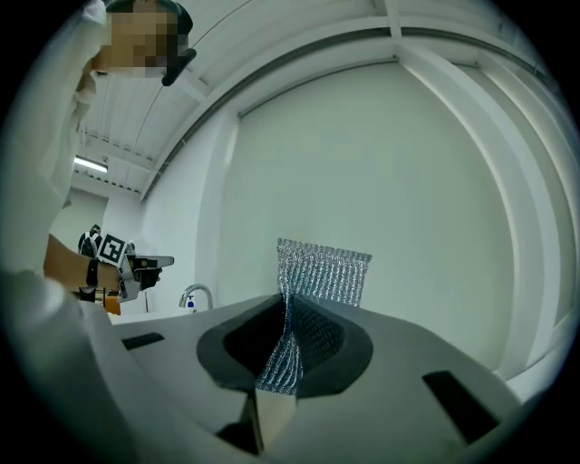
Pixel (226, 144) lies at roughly 96.6 centimeters from the camera.
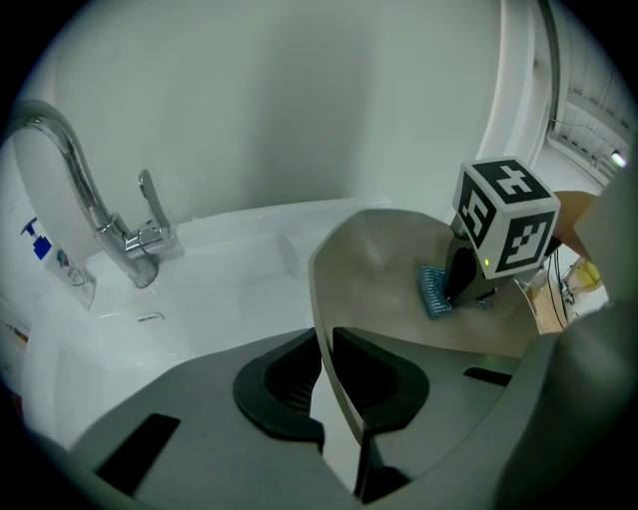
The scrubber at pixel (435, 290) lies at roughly 19.4 centimeters from the camera.
